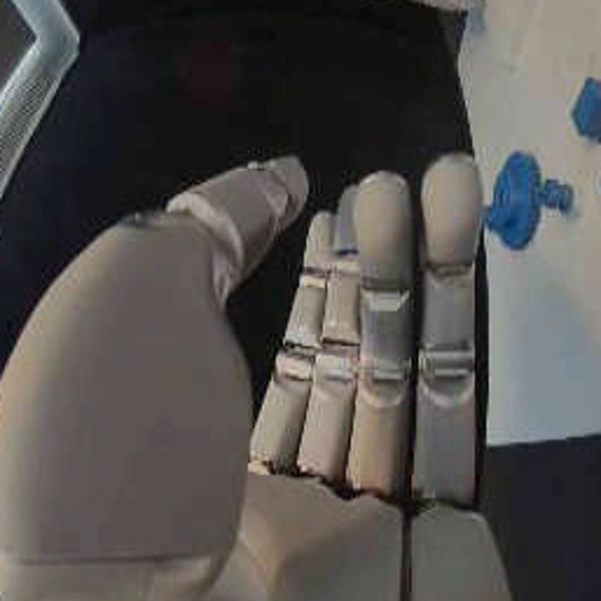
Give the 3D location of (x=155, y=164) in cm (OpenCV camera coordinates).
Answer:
(-39.2, -30.3, 77.6)

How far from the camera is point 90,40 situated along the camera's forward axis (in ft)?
3.497

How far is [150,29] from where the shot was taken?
3.176 ft

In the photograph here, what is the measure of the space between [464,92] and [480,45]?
0.085 meters

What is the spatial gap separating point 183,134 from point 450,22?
0.690m

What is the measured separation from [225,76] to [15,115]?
997 mm

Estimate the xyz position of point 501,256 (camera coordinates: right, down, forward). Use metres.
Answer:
(0.186, -0.030, 0.264)

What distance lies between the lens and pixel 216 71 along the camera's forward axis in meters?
0.832

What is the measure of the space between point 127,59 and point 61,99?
35.7 centimetres

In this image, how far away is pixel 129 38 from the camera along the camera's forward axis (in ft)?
3.224

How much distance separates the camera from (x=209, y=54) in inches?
33.78

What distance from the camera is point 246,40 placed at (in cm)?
84.7

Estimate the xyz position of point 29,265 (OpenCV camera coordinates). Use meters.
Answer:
(-0.872, -0.087, 0.773)

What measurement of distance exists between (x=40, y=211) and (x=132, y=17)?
81.0 cm

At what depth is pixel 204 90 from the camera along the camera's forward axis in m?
0.818

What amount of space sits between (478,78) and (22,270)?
4.010ft

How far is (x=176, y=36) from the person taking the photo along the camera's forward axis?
0.920 metres

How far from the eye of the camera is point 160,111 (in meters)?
0.828
